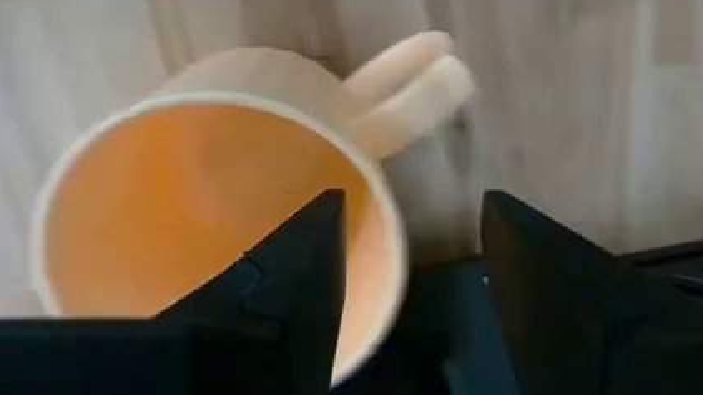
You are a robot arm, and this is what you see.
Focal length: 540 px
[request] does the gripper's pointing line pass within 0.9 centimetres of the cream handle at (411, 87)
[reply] No
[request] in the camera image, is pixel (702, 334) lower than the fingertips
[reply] Yes
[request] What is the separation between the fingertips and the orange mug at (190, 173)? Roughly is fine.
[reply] 13 centimetres
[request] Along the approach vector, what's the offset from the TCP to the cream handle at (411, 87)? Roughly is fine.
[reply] 3 centimetres
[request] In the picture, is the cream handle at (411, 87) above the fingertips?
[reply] Yes
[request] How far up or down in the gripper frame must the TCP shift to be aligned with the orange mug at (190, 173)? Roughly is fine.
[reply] Down: 3 centimetres
